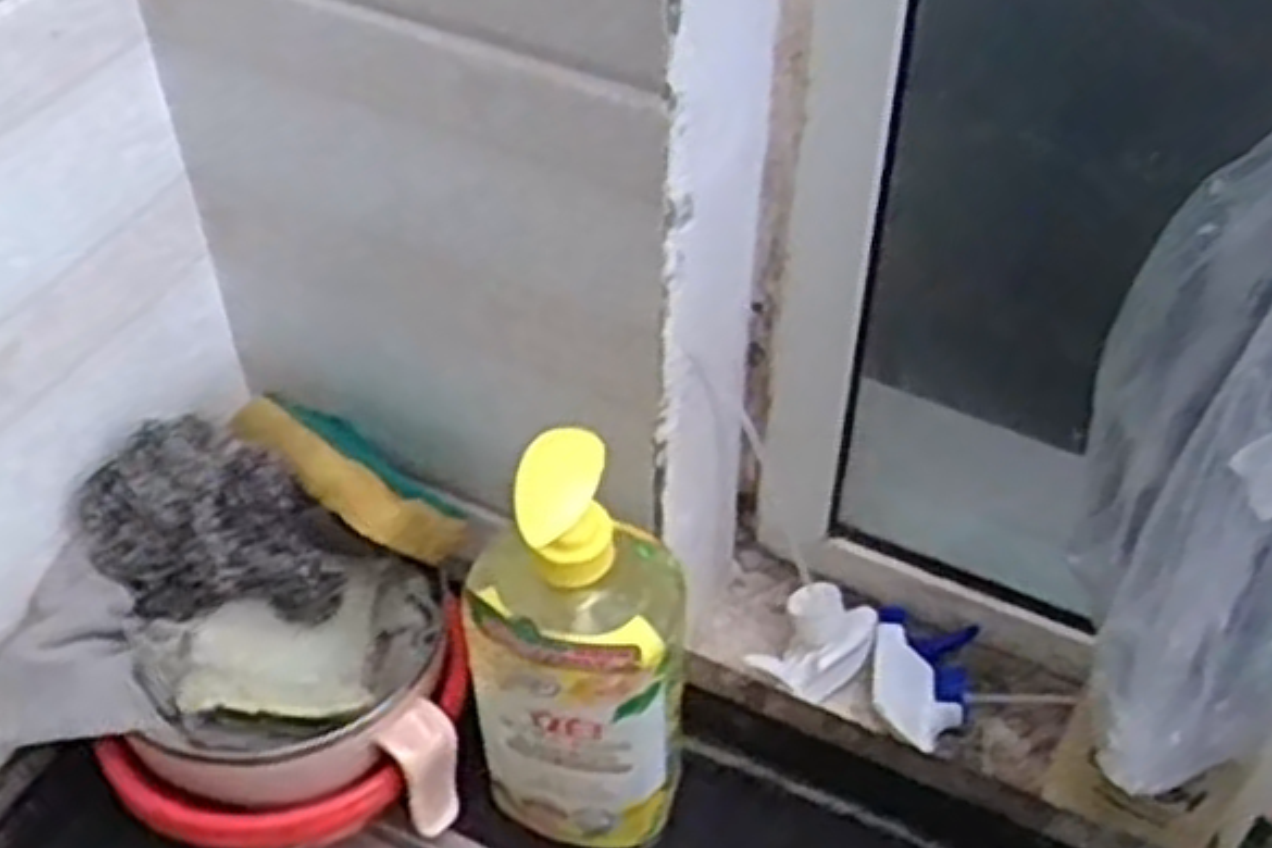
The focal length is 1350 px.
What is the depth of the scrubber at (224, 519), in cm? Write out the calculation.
Opposite edges: (83, 546), (340, 546)
True span ≈ 12.5 cm
Span in pixels = 340 - 83 = 257 px
Depth = focal length × true span / span in pixels = 1350 × 12.5 / 257 = 65.7 cm
